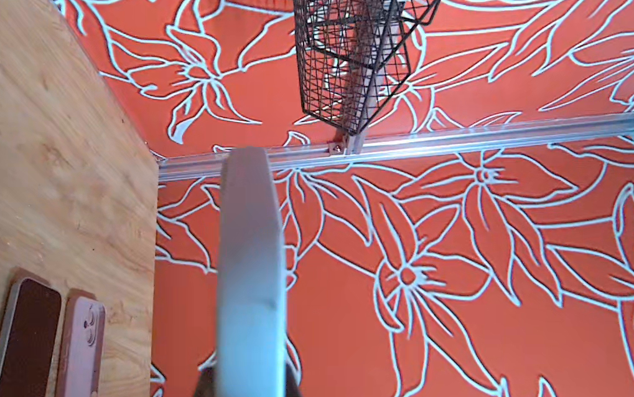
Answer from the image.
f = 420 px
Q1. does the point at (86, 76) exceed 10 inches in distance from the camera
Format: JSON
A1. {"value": true}

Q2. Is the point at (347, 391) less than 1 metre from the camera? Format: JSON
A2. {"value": true}

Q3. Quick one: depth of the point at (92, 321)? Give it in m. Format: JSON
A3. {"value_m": 0.451}

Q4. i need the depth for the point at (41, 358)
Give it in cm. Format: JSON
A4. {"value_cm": 34.7}

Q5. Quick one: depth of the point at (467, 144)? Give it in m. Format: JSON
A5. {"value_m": 0.908}

